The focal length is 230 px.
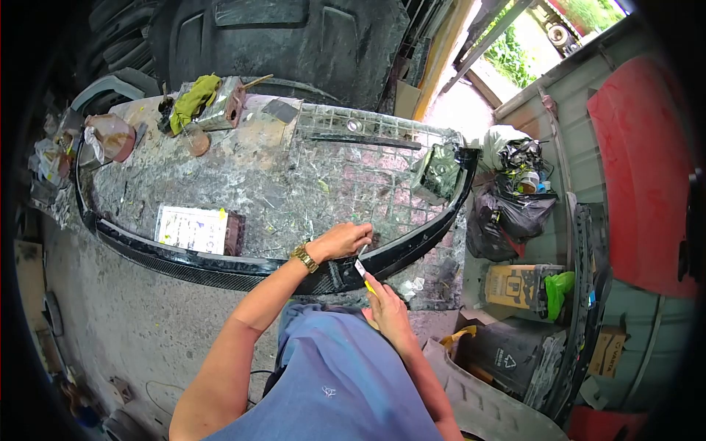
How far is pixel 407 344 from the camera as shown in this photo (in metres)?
0.402

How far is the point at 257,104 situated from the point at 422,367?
88.9 centimetres

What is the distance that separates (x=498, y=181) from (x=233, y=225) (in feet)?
5.342

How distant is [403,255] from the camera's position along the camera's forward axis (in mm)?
545

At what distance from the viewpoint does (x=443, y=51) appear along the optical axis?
3.466ft

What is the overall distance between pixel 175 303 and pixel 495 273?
7.737 feet

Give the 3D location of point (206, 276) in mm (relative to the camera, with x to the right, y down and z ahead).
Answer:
(-381, 128, 454)

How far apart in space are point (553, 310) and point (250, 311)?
4.926 feet

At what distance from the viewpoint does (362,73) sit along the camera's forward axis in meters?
1.179

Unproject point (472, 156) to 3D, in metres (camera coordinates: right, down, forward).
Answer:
(0.342, -0.211, 0.608)

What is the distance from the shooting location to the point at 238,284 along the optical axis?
1.578 feet

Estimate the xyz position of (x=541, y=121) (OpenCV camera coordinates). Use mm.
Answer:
(1601, -920, 1350)

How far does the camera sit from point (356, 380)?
0.885 ft

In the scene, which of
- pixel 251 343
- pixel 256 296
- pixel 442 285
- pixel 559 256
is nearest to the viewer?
pixel 251 343

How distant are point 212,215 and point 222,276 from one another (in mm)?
151

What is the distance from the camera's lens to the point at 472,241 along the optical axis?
61.26 inches

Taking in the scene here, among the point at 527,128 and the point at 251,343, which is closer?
the point at 251,343

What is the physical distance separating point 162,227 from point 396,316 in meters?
0.631

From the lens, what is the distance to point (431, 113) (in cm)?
182.9

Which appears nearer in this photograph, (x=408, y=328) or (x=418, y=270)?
(x=408, y=328)

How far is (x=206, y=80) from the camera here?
46.2 centimetres

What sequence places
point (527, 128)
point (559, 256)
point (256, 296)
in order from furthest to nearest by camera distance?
point (527, 128)
point (559, 256)
point (256, 296)

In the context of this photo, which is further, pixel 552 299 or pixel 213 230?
pixel 552 299
